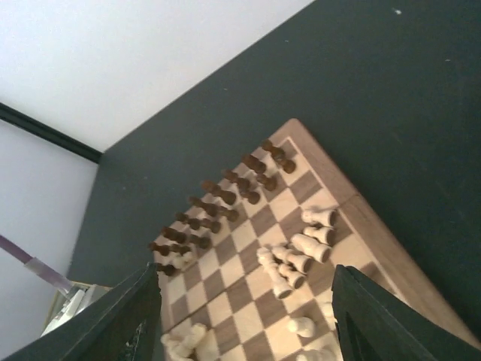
<question>Looking at the image, how far left or right of the fingertips is the board near (248, 234)? Use a full sentence.</question>
<answer>Laterally, the board near (248, 234) lies away from the gripper tips by 6 mm right.</answer>
